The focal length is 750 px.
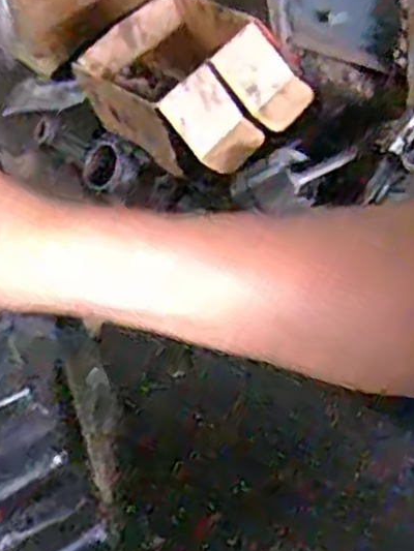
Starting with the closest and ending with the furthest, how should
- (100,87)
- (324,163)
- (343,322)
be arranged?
(343,322)
(324,163)
(100,87)

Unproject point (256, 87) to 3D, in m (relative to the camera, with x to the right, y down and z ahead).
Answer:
(0.072, -0.275, 1.080)

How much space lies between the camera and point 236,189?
3.464 feet

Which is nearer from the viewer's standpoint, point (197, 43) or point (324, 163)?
point (324, 163)

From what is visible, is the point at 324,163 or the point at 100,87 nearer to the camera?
the point at 324,163

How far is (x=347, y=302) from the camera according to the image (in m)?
0.342

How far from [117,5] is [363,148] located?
70.3 centimetres

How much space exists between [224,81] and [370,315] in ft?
2.579

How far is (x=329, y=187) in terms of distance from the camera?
38.72 inches

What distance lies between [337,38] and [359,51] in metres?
0.040

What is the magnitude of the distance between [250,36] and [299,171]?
8.56 inches

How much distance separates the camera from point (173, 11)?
1194 mm

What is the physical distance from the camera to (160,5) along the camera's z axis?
1.184 meters

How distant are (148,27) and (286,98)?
0.900 ft

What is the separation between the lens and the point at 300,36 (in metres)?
1.182

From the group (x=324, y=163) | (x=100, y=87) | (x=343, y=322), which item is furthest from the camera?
(x=100, y=87)

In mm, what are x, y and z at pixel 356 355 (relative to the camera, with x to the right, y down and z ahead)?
(69, 36, 345)

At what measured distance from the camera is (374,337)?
13.51 inches

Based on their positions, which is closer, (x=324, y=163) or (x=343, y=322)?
(x=343, y=322)

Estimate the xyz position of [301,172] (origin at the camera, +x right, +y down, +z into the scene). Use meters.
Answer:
(0.128, -0.140, 1.001)

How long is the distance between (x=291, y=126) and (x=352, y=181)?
6.87 inches

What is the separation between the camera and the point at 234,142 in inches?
41.54

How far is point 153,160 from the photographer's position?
1157 mm
